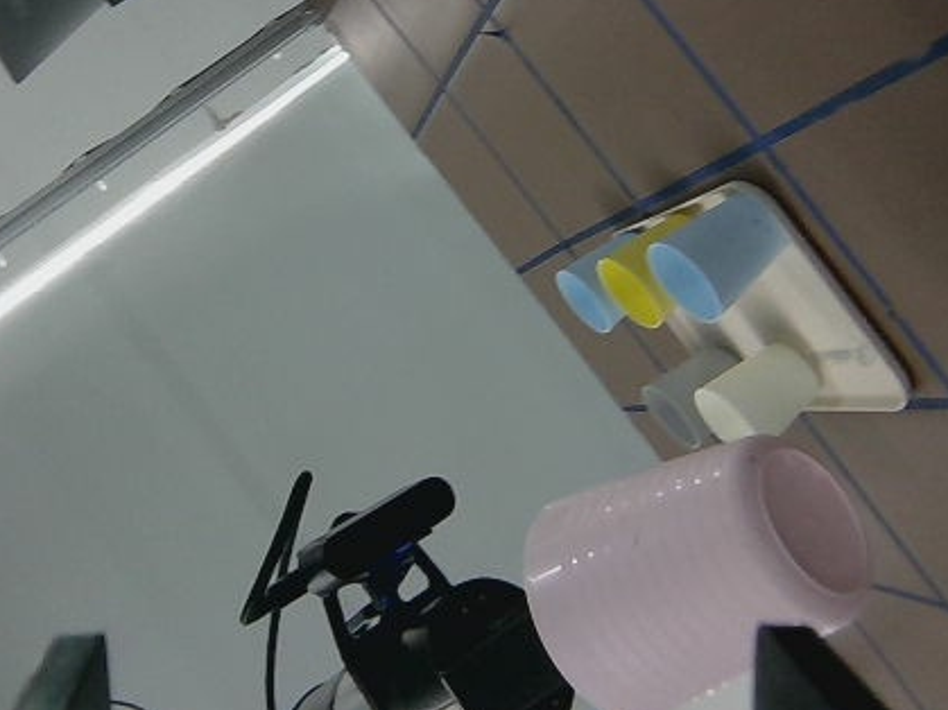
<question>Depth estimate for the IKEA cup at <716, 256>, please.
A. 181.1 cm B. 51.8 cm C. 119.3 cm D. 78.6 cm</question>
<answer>D. 78.6 cm</answer>
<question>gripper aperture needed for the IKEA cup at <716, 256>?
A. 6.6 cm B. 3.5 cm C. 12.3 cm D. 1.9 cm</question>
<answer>A. 6.6 cm</answer>
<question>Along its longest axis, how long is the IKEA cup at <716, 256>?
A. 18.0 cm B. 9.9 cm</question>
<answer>B. 9.9 cm</answer>
